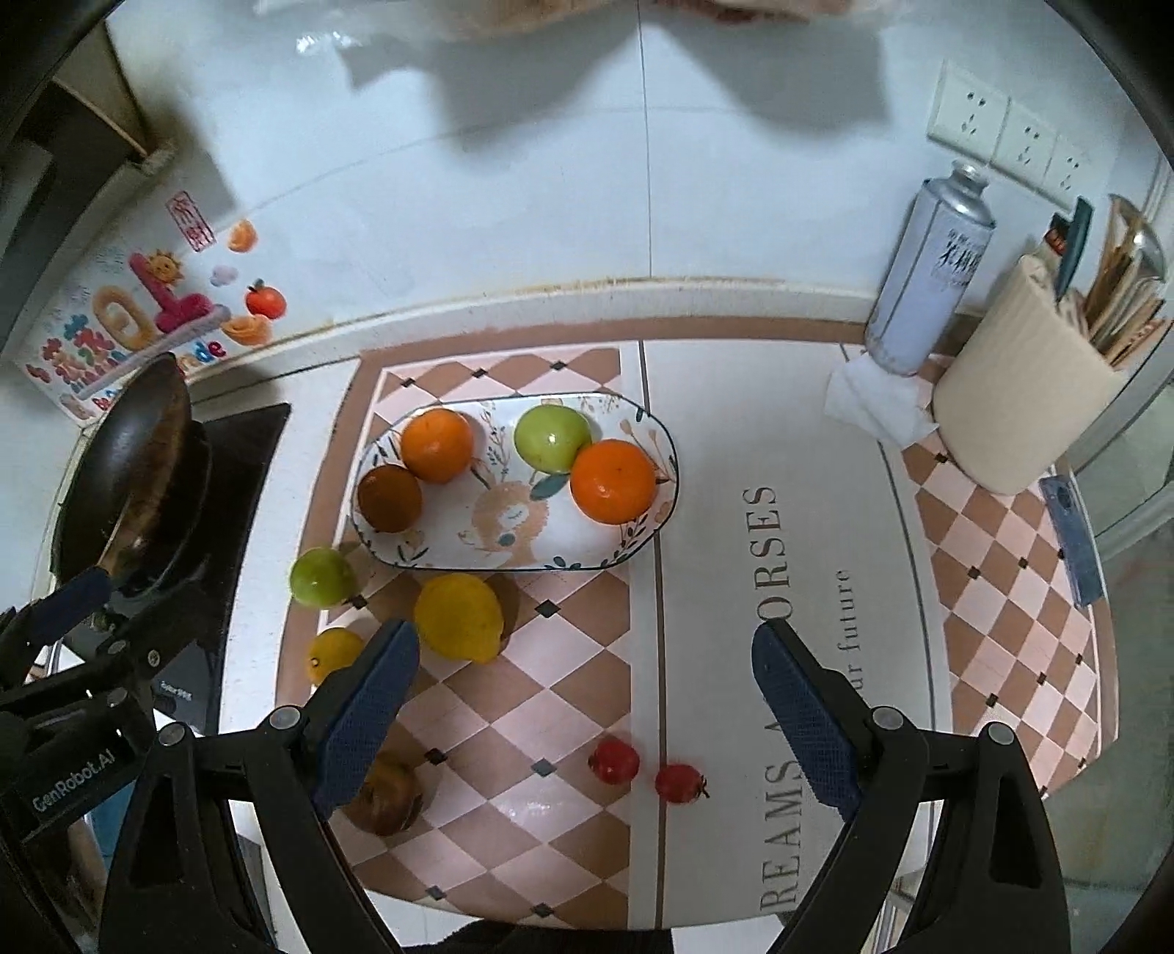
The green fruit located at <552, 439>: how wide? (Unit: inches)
Close to 2.1 inches.

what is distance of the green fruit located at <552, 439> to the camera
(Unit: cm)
The depth is 32.8 centimeters.

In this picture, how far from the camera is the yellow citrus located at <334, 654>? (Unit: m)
It's roughly 0.273 meters from the lens.

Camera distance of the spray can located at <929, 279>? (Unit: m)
Somewhere near 0.282 meters.

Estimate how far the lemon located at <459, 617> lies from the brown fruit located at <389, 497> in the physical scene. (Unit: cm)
About 11.1 centimeters, straight-line.

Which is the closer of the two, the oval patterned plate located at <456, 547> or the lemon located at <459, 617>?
the lemon

